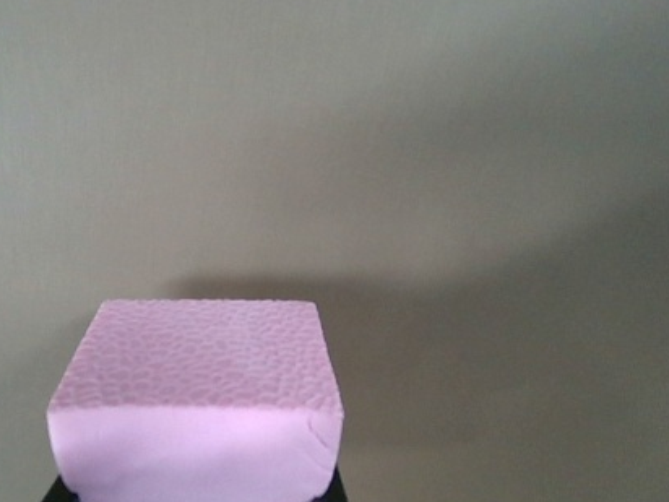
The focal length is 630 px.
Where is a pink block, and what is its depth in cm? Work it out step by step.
Pixel: (195, 410)
Edge pixels: (60, 469), (333, 469)
Size in pixels = 333 - 60 = 273 px
Real size ≈ 5.5 cm
Distance = focal length · real size / size in pixels = 630 · 5.5 / 273 = 12.7 cm
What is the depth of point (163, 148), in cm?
19.8
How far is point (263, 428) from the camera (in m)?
0.123
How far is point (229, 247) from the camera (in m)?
0.205
